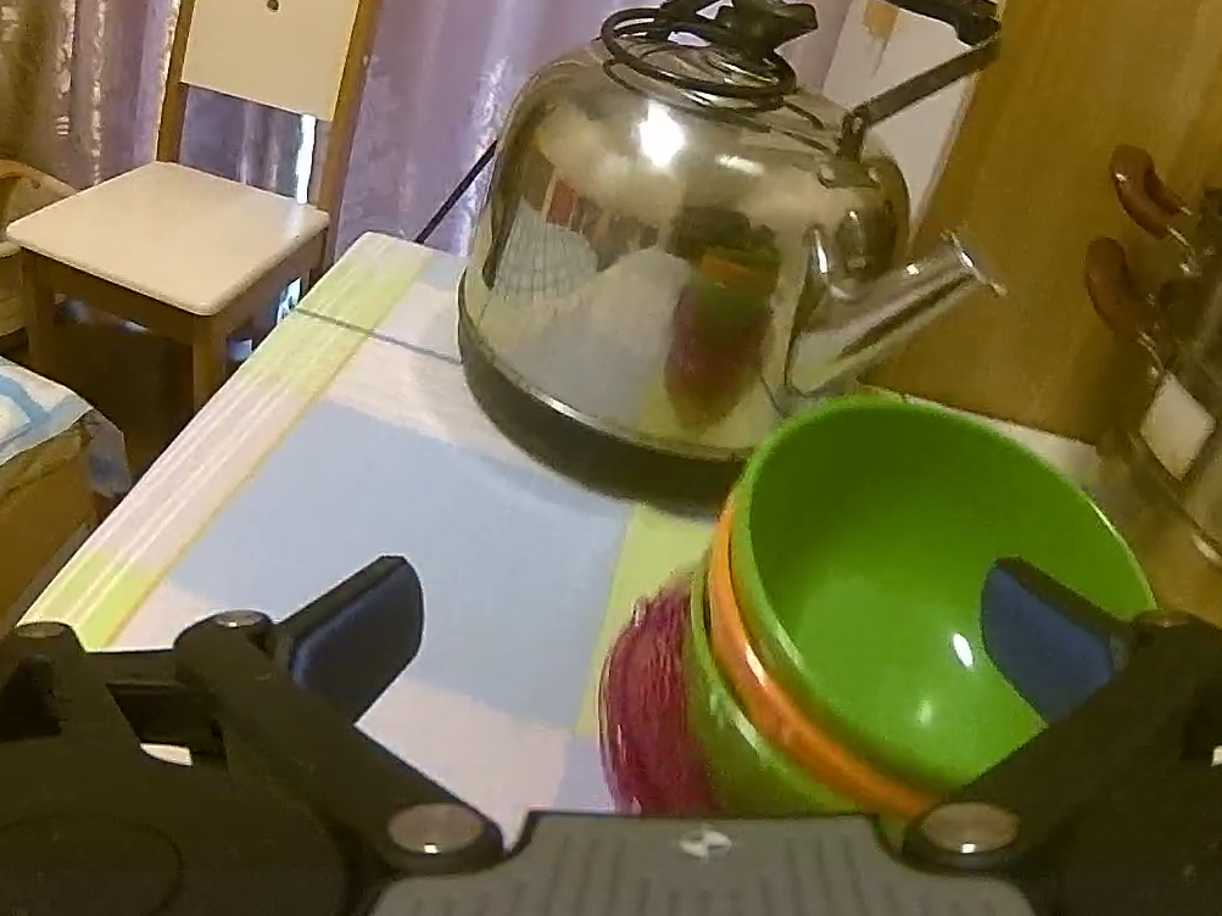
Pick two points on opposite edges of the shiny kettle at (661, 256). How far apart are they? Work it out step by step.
True size ≈ 33.3 cm
Endpoints: (475, 394), (996, 10)
Size in pixels = √((996 - 475)² + (394 - 10)²) = 647 px
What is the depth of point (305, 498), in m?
0.376
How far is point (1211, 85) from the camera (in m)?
0.521
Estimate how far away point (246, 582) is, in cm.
32.4
